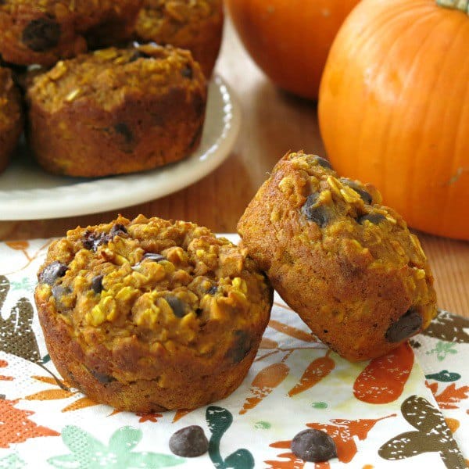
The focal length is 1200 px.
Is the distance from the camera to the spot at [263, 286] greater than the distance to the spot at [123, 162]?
nope
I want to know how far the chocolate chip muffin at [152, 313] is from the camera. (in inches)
14.0 in
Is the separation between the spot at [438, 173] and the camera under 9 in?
nope
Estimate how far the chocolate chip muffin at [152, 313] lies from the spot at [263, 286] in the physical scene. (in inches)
1.6 in
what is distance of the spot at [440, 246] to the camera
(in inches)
20.2 in
